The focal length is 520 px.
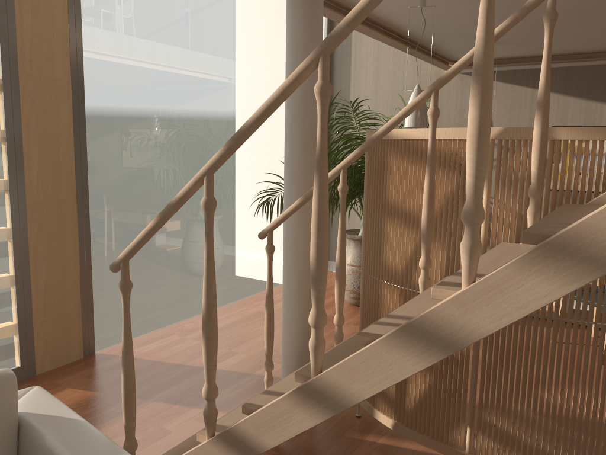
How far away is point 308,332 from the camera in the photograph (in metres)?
3.04

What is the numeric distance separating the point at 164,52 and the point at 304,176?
6.76ft

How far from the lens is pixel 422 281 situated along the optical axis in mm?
2296

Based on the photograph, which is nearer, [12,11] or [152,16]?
[12,11]

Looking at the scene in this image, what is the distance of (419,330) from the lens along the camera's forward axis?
4.36 ft

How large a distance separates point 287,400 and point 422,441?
1.31 meters

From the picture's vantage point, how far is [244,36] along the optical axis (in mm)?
5016

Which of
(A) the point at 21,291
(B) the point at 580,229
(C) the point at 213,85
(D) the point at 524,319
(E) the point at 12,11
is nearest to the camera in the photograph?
(B) the point at 580,229

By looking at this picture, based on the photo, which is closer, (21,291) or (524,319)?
(524,319)

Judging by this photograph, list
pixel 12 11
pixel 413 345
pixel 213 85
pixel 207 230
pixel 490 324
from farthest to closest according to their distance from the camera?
pixel 213 85
pixel 12 11
pixel 207 230
pixel 413 345
pixel 490 324

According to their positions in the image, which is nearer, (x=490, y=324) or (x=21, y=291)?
(x=490, y=324)

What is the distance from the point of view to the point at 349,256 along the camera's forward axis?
202 inches

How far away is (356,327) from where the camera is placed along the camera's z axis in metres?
4.60

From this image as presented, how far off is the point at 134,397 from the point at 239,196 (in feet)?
10.8

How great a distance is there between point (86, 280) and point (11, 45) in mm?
1613

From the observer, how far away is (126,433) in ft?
6.70

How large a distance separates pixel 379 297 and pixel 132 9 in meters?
2.84

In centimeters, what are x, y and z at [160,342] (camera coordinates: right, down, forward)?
(-113, 91, 416)

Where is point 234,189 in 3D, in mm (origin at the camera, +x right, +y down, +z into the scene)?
(-671, -371, 5107)

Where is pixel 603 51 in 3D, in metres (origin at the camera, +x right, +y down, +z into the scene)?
(2.75, -1.61, 4.79)

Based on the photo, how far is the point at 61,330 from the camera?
365 centimetres

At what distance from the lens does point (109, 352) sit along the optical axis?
3.94 m

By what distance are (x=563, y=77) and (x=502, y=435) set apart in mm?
3989
